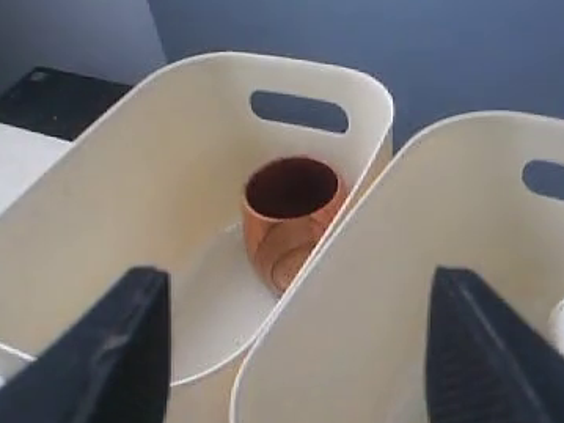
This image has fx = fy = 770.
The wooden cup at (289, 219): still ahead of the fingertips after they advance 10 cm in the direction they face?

Yes

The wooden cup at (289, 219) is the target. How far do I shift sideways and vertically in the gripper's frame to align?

0.5 cm to the left, 15.1 cm down

